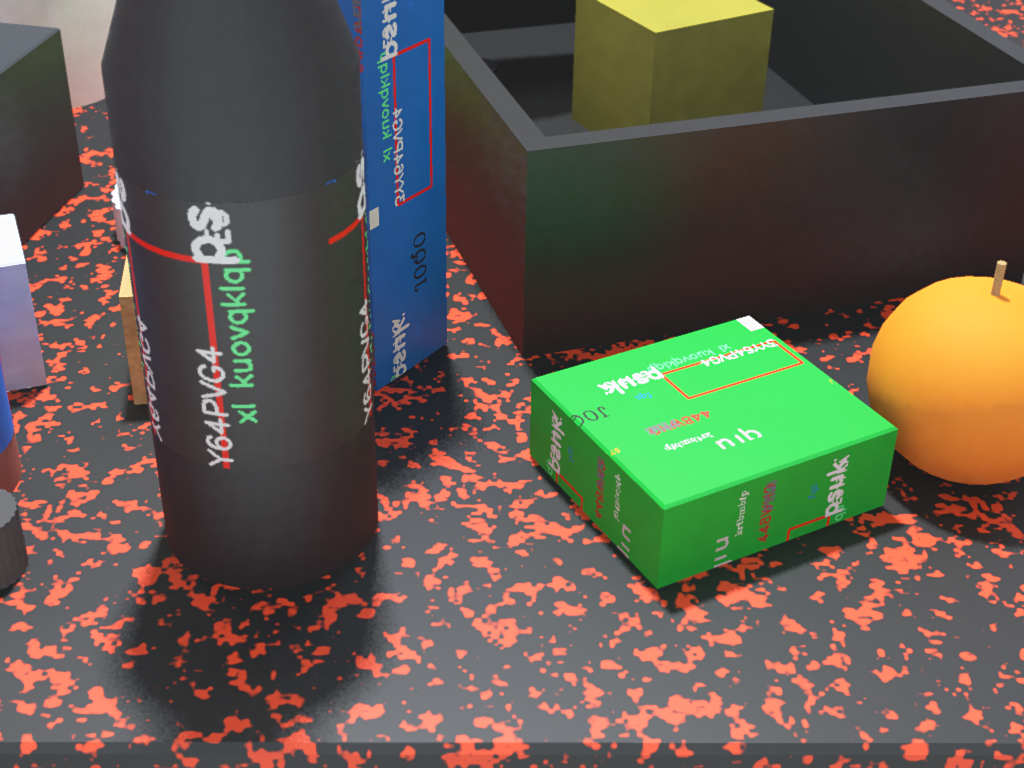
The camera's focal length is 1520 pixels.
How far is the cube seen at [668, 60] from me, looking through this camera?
60.4 cm
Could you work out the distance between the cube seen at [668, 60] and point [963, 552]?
25.9 cm
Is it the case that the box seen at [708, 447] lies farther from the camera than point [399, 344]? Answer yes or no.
No
